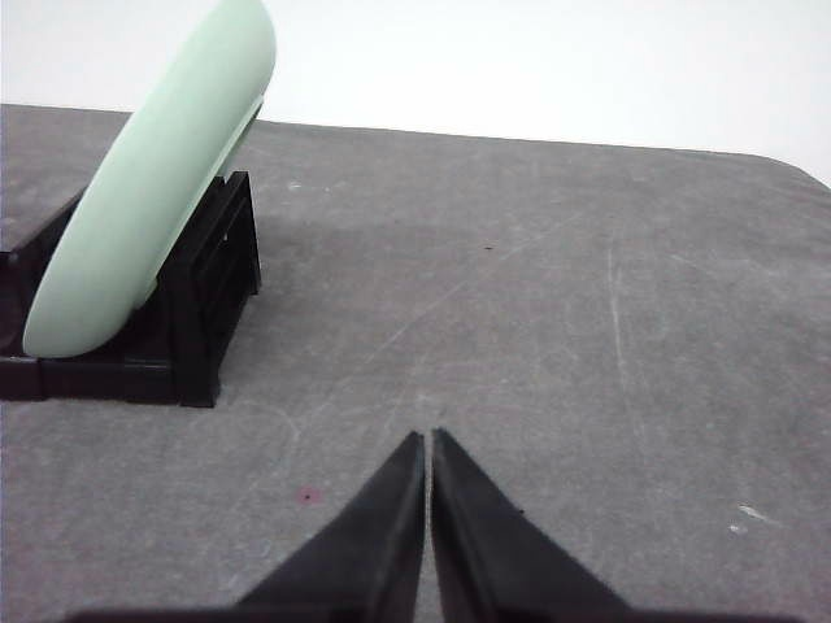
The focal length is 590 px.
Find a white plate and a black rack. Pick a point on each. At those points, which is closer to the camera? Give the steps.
White plate: pixel (172, 148), depth ≈ 20.8 cm
Black rack: pixel (162, 360), depth ≈ 28.1 cm
Depths: 20.8 < 28.1
Answer: white plate
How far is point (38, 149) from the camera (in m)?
0.563
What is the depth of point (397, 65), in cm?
65.3
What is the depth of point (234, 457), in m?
0.266
